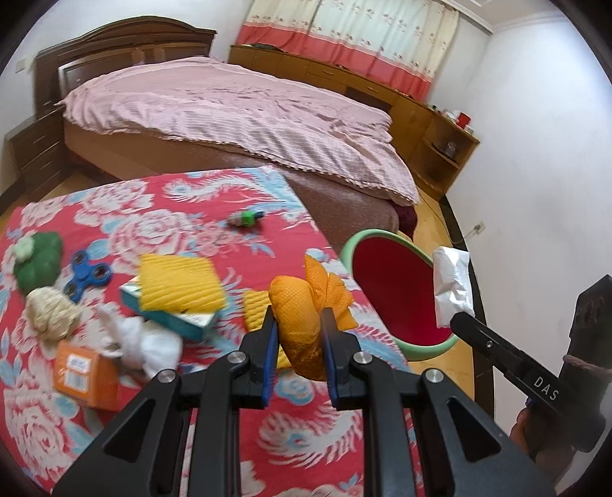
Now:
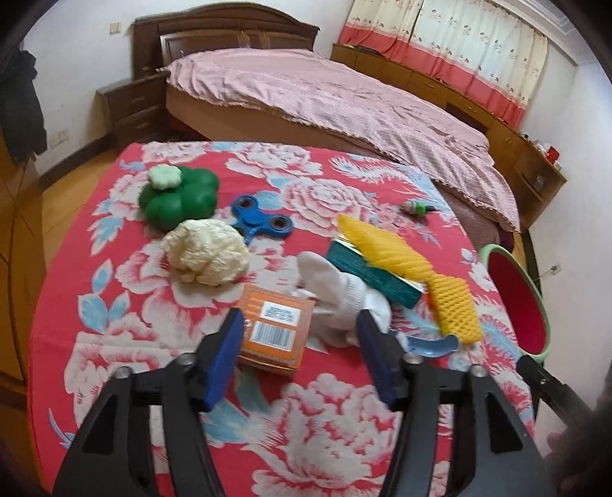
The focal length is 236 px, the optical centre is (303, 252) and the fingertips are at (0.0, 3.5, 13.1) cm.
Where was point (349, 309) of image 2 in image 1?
[128, 352]
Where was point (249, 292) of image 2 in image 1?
[61, 347]
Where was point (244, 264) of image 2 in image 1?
[71, 319]
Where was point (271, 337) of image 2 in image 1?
[75, 381]
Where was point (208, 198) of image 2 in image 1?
[52, 262]
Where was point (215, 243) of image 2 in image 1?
[46, 308]
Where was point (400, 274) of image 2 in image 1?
[181, 310]
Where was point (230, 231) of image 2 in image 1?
[55, 295]
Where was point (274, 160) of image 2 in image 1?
[112, 202]
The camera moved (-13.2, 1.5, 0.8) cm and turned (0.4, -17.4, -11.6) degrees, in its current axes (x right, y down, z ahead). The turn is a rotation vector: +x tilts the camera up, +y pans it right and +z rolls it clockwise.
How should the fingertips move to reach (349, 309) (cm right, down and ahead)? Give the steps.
Match in image 1: (128, 352)
Lens distortion: too large to triangulate
Depth by eye: about 15.7 cm
Right of the camera: about 3.2 cm
Down from the camera: about 3.9 cm
From the fingertips = (right, down, depth) - fingertips = (3.2, 3.9, 15.7) - (0.0, 3.5, 13.1) = (3.2, 0.4, 2.6) cm
Between the fingers? no
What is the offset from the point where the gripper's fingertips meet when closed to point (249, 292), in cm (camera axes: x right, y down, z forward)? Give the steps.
Match in image 1: (61, 347)
Lens distortion: too large to triangulate
Depth by eye: about 13.6 cm
Right of the camera = (x - centre x) * depth / focal length = (249 - 303) * 13.6 / 236 = -3.1 cm
Down from the camera = (y - centre y) * depth / focal length = (292 - 252) * 13.6 / 236 = 2.3 cm
From the fingertips = (right, down, depth) - fingertips = (-3.1, 2.3, 13.6) - (0.0, 3.5, 13.1) = (-3.1, -1.2, 0.5) cm
Between the fingers? maybe
